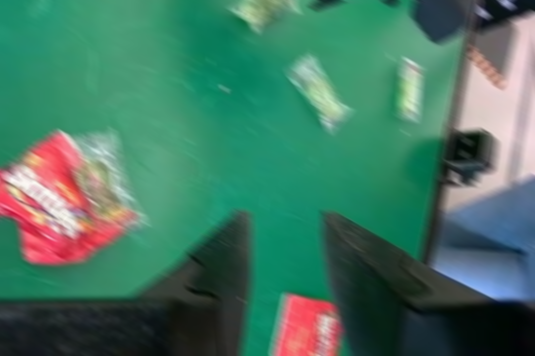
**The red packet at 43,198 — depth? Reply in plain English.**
Somewhere near 0.227 m.

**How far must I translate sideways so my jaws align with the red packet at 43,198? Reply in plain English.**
Looks like 0.150 m left.

